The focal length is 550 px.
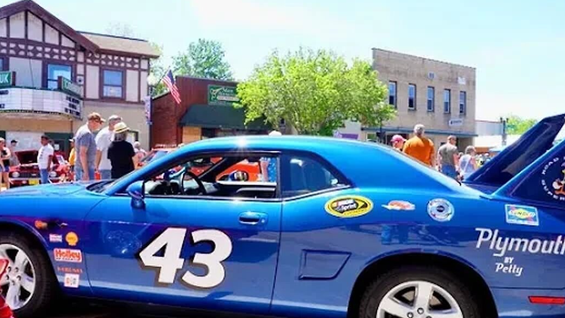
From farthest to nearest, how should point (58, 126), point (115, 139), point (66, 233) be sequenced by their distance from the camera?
point (58, 126) → point (115, 139) → point (66, 233)

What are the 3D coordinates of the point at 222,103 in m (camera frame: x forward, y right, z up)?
(28.68, -3.12, 2.84)

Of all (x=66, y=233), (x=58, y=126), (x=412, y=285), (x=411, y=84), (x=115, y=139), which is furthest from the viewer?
(x=411, y=84)

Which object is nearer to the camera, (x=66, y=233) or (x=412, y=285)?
(x=412, y=285)

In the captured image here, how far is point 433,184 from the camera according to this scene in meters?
3.55

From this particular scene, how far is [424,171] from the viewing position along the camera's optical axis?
370 cm

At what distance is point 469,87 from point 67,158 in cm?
2426

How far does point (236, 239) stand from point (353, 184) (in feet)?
2.77

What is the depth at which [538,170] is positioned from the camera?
351cm

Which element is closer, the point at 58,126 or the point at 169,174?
the point at 169,174

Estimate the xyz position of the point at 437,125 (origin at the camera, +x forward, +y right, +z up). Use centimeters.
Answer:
(3295, 924, 201)

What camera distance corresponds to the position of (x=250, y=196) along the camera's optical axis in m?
4.43

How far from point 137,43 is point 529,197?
26.7m

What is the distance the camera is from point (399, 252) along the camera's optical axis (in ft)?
11.0

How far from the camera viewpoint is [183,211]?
3.78 meters

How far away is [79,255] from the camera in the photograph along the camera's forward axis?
13.0ft

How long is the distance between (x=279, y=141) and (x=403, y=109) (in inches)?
1112

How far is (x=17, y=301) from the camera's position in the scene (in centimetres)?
422

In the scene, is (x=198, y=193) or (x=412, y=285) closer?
(x=412, y=285)

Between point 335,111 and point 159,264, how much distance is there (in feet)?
74.7

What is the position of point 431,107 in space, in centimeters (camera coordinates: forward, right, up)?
(3279, 884, 306)

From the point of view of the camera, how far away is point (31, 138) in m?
24.2

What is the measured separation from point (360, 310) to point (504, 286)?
875mm
